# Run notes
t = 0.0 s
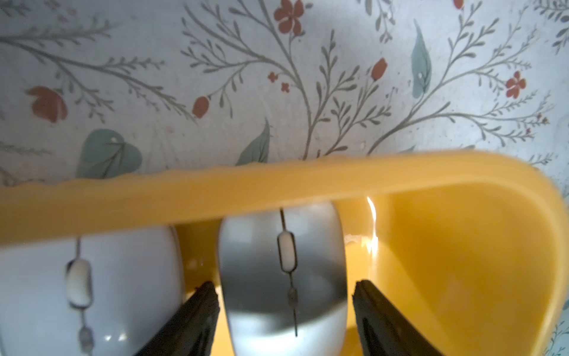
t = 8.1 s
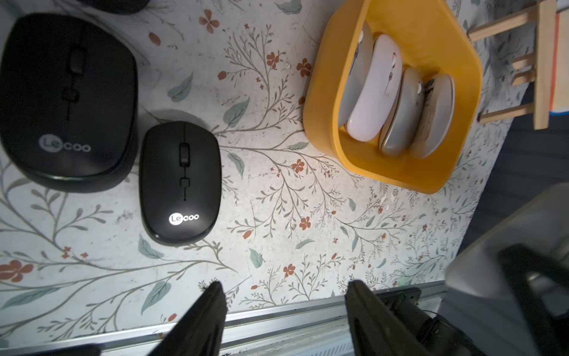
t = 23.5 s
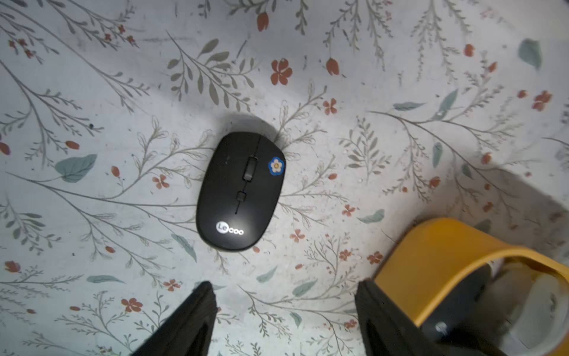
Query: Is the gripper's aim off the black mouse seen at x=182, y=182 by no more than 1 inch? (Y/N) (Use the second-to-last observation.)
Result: N.
